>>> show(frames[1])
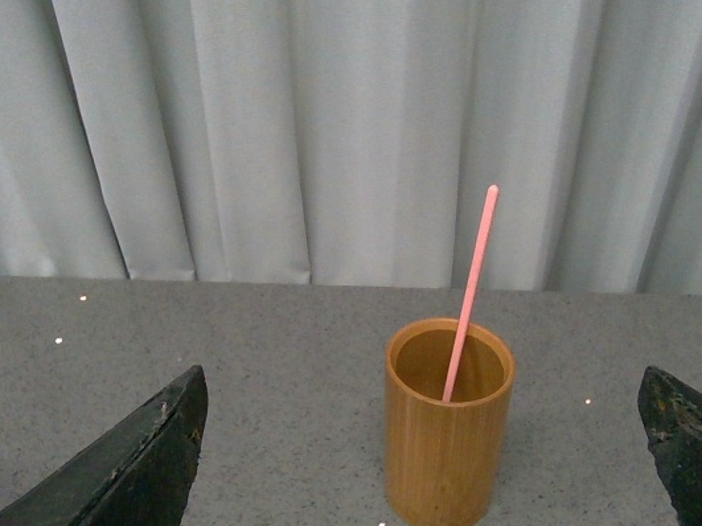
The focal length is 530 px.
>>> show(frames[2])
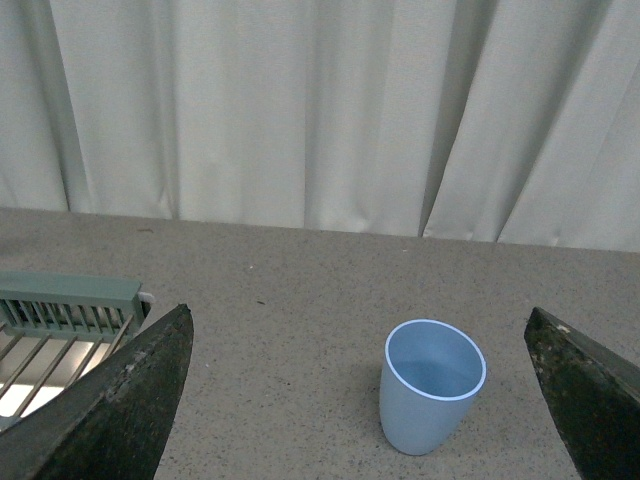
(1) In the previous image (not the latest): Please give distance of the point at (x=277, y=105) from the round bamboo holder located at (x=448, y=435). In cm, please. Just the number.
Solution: 36.5
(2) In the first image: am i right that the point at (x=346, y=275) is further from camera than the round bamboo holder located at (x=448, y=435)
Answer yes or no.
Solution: yes
